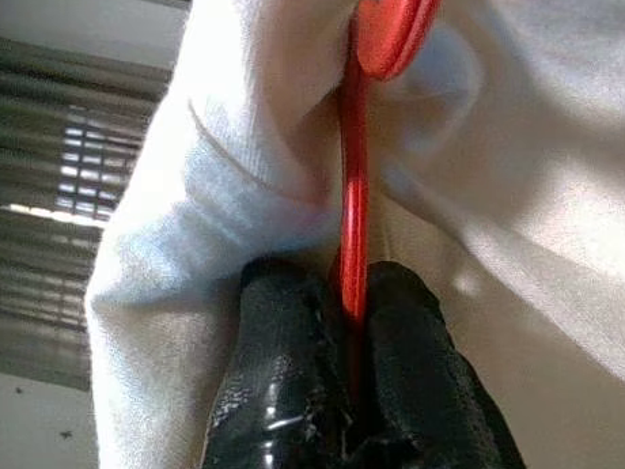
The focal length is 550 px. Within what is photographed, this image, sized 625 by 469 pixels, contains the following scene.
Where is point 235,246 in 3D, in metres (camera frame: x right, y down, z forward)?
(-0.012, 0.002, 0.084)

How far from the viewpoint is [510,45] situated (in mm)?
87

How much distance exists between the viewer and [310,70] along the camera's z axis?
7.8 cm

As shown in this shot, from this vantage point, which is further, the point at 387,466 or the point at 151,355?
the point at 151,355

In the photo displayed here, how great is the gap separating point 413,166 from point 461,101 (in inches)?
0.51

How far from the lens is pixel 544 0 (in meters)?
0.084

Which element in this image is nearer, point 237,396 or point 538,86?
point 237,396

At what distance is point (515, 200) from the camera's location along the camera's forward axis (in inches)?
3.83

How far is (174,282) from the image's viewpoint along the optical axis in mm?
87

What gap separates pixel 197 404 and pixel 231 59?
0.054m

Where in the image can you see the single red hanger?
[383, 74]

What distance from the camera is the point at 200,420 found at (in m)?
0.089

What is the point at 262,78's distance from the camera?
0.237 feet

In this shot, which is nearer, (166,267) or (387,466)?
(387,466)

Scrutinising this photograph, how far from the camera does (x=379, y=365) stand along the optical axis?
0.070m

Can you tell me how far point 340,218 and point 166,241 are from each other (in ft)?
0.089

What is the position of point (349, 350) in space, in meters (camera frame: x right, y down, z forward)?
(0.005, 0.016, 0.077)

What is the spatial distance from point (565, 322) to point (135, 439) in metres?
0.074
